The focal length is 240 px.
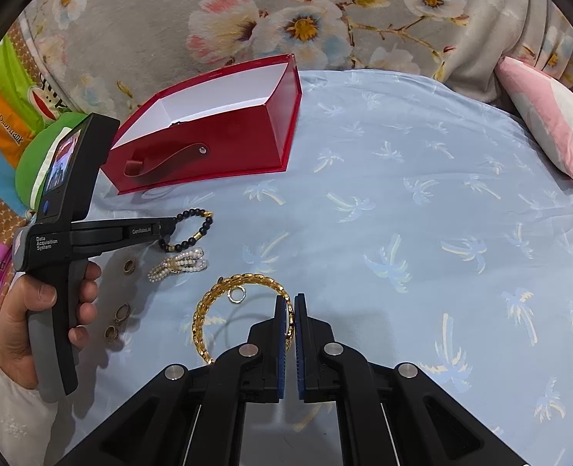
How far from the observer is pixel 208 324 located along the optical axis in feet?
0.55

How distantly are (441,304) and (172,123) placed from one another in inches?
24.24

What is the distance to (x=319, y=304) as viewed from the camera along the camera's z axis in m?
0.17

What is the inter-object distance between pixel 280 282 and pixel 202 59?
54.4cm

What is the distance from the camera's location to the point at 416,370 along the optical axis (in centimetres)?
6.1

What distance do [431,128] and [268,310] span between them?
0.39 m

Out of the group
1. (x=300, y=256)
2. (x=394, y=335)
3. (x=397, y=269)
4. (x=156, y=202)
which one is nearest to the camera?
(x=394, y=335)

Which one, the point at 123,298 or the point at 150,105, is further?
the point at 150,105

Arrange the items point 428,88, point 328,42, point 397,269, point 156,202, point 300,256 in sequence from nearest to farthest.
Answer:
point 397,269 → point 300,256 → point 156,202 → point 428,88 → point 328,42

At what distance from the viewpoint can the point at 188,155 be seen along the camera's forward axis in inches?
11.04

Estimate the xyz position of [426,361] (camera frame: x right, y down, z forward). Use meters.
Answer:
(0.092, 0.083, 0.121)

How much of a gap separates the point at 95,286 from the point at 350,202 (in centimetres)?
24.2

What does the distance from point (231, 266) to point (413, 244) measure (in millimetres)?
159

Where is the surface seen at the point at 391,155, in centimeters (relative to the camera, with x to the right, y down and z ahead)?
(13.7, -10.4, 28.2)

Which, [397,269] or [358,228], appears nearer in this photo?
[397,269]

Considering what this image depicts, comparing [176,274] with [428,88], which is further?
[428,88]

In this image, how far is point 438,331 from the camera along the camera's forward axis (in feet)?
0.43

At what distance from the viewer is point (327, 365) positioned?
0.07 m

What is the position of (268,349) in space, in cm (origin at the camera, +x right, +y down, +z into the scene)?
(-0.7, 4.3, 8.1)

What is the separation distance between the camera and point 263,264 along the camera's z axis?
19.9 centimetres

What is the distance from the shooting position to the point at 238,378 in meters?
0.06

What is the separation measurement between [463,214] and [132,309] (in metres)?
0.34

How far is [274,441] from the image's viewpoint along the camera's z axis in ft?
0.34
